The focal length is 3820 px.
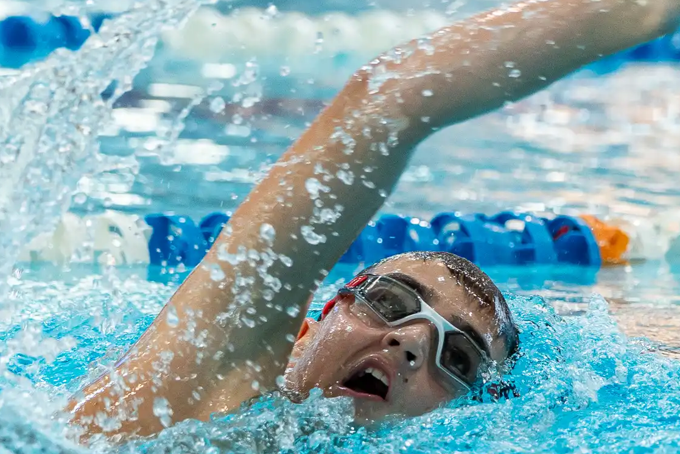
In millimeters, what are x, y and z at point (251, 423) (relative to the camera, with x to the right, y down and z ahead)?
(-112, 249, 4830)

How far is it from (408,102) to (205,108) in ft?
18.1

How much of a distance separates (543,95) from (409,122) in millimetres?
6314

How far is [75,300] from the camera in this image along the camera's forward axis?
7.09 metres

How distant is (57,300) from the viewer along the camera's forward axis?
7.07 m

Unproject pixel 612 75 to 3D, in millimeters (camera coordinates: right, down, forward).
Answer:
(801, -445, 11252)

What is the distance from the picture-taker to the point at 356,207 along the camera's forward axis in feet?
14.7

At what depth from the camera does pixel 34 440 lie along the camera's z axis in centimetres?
480

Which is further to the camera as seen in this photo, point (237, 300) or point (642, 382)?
point (642, 382)

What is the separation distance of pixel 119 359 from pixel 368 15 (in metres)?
6.44

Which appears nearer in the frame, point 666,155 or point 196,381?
point 196,381

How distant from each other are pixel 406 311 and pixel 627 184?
3958 mm

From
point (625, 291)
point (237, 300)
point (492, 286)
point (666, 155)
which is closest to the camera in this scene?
point (237, 300)

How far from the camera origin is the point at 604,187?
8.96 m

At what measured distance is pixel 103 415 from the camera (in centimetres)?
488

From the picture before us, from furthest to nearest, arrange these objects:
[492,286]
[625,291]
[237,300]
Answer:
[625,291] → [492,286] → [237,300]

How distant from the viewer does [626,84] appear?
11025mm

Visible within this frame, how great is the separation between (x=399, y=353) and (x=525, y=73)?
690mm

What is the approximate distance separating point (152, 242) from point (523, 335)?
1.55m

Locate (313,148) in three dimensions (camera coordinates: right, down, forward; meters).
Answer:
(-0.03, -0.09, 4.54)

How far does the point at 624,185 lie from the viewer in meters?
9.02

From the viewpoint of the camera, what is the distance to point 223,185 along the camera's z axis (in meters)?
8.66
